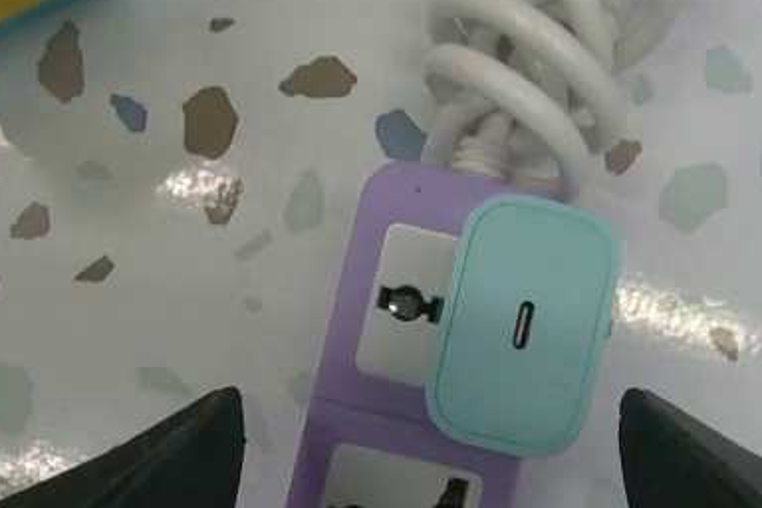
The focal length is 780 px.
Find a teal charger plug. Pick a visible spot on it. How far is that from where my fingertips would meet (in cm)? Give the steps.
Where the fingertips would meet: at (429, 409), depth ≈ 14.9 cm
Teal charger plug: at (524, 328), depth ≈ 13.0 cm
Ahead = object depth - fingertip depth = 13.0 - 14.9 = -1.9 cm
Right of the fingertips ≈ 1.6 cm
Down from the fingertips ≈ -1.6 cm
Distance = √(ahead² + right² + down²) = √((-1.9)² + 1.6² + (-1.6)²) = 3.0 cm
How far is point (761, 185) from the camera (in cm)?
20.7
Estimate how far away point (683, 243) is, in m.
0.21
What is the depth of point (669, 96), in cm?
20.7
